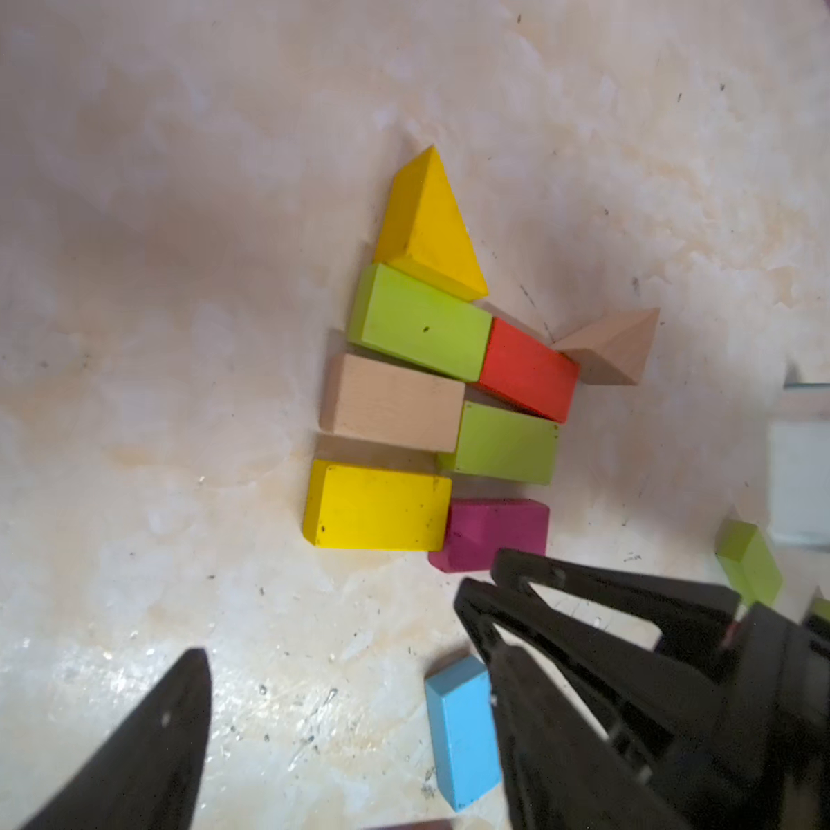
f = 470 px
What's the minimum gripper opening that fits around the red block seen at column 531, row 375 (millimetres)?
31 mm.
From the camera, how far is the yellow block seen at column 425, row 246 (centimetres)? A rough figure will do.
17 cm.
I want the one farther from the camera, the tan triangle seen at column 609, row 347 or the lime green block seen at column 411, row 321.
The tan triangle.
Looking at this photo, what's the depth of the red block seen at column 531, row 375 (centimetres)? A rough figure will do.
22 cm.
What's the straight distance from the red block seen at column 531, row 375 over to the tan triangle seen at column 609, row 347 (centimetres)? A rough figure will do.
4 cm.
